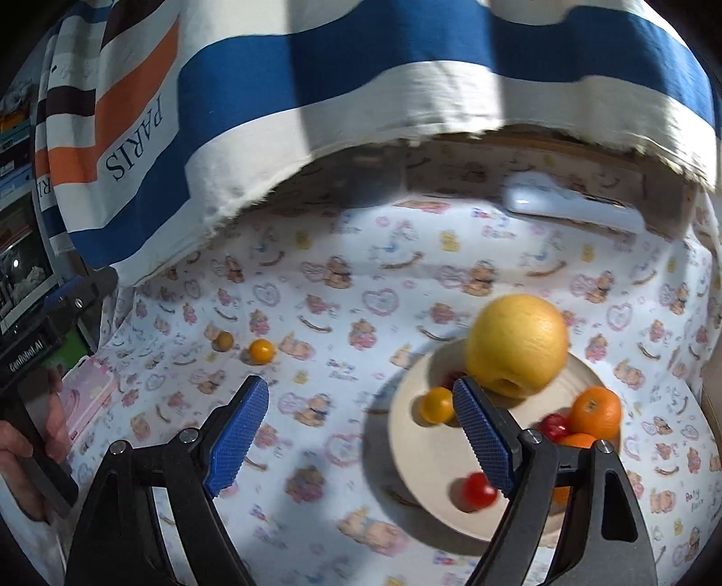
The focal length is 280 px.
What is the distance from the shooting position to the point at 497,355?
0.583 ft

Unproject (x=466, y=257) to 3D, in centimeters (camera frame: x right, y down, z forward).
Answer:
(9.0, -4.0, 22.1)

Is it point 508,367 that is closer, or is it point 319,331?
point 508,367

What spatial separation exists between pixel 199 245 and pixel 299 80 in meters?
0.162

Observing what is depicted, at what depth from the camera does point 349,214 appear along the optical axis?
9.31 inches

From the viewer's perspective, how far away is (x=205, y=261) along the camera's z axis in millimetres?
309

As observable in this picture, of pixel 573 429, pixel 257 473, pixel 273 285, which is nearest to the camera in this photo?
pixel 573 429

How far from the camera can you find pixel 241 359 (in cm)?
30.5

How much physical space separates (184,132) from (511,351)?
260 mm

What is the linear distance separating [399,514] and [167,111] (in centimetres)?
38.1

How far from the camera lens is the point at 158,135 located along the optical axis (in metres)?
0.177

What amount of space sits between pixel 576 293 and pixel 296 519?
306 millimetres

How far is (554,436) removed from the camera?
0.150 m

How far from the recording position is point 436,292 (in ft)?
0.821

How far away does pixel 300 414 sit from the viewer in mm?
233

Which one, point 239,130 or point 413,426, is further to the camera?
point 413,426

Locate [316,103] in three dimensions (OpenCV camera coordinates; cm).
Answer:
(-3.2, -14.5, 16.1)
